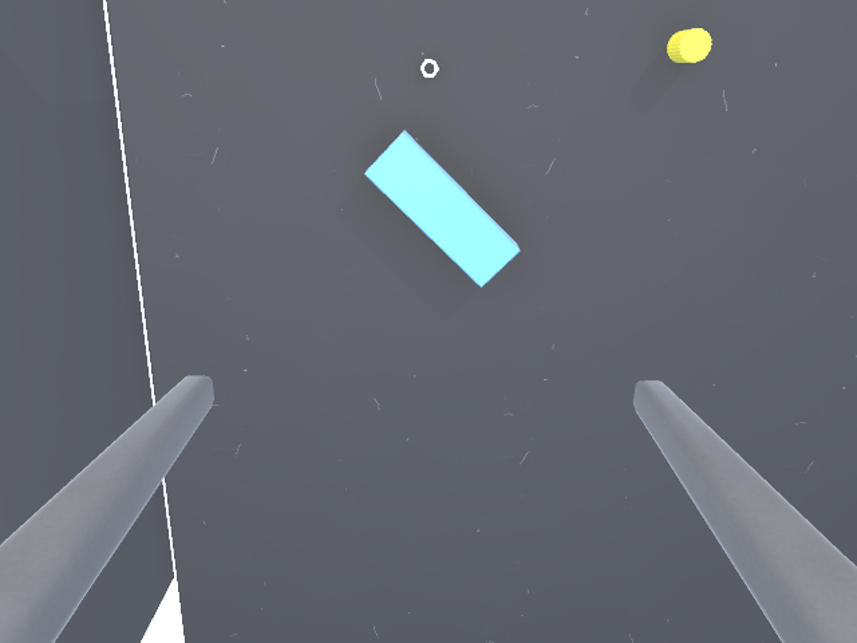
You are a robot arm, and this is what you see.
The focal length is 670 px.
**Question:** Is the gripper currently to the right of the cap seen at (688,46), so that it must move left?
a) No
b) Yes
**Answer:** a

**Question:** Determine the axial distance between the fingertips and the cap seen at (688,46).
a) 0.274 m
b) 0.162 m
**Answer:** a

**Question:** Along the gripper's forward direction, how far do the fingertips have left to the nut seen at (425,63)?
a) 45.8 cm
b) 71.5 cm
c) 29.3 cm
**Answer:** c

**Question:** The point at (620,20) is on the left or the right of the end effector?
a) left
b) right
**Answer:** b

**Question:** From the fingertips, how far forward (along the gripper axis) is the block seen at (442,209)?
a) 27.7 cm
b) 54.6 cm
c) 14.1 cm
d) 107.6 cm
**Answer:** a

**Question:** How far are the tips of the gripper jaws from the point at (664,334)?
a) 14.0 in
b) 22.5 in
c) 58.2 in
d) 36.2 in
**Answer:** a

